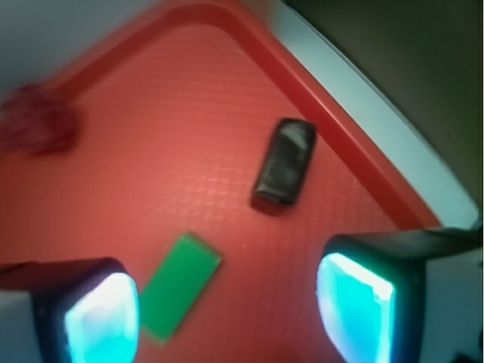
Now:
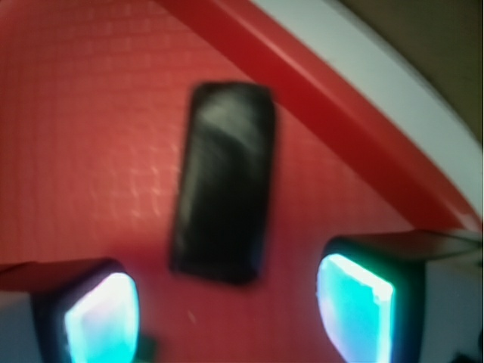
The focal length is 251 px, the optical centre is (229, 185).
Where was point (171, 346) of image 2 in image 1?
[230, 260]
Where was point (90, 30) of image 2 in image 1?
[221, 77]
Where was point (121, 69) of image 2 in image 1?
[235, 102]
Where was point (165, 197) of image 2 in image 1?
[246, 174]
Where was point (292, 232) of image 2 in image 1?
[315, 210]
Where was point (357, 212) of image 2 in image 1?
[358, 208]
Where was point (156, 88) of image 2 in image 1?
[252, 115]
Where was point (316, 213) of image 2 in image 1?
[332, 202]
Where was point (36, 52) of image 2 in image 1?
[189, 83]
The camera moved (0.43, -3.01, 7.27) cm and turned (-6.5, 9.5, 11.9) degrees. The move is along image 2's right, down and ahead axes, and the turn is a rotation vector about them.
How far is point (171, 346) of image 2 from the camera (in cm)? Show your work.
In image 1: (230, 260)
Lens distortion: too large to triangulate
Estimated depth ≈ 9.3 cm
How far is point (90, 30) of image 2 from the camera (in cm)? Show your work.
In image 1: (221, 77)
Lens distortion: too large to triangulate
Estimated depth ≈ 9.8 cm
